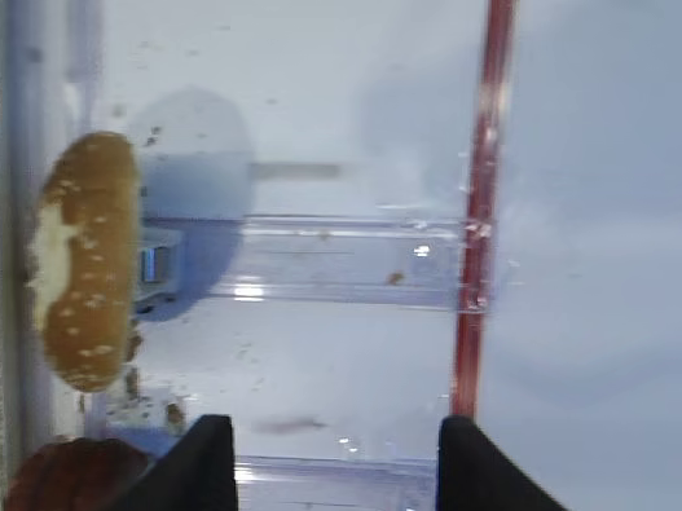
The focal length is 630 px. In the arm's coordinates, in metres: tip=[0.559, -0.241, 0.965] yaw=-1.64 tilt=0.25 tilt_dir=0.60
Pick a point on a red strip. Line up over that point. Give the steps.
Red strip: at (493, 83)
Going straight down, the gripper lands at: (389, 306)
Error right in the picture ≈ 0.038 m
Error up in the picture ≈ 0.090 m
Picture right, in the arm's axes = (cos(yaw), sin(yaw)) = (cos(-1.64), sin(-1.64)) = (-0.069, -0.998)
Picture up, in the arm's axes = (-sin(yaw), cos(yaw)) = (0.998, -0.069)
Move = error right · picture right + error up · picture up = 0.038 · (-0.069, -0.998) + 0.090 · (0.998, -0.069) = (0.087, -0.044) m
Goal = tip + move = (0.559, -0.241) + (0.087, -0.044) = (0.646, -0.285) m
Distance to move = √(0.087² + (-0.044)²) = 0.097 m
Lined up before moving (within 0.02 m)? 0.097 ≥ 0.02, so no
